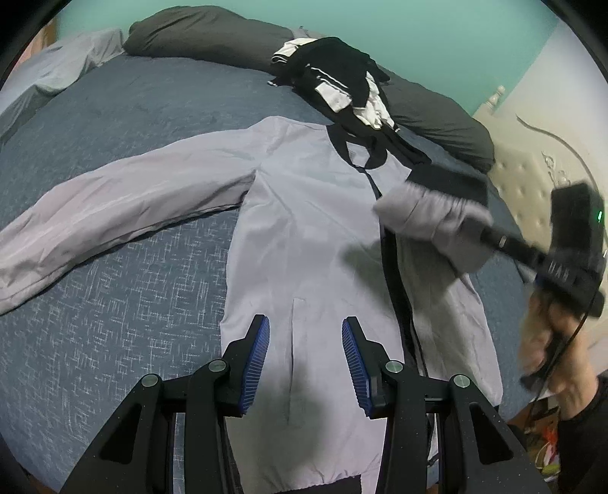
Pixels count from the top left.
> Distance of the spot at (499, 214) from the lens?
around 77.9cm
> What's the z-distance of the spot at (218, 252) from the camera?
around 24.9cm
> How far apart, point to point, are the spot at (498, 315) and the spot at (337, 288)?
around 49.1cm
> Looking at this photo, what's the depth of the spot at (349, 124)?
around 56.8cm
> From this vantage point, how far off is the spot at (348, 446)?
around 17.2cm
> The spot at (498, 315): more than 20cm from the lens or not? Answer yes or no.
yes
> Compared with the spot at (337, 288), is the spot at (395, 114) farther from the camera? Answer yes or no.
yes
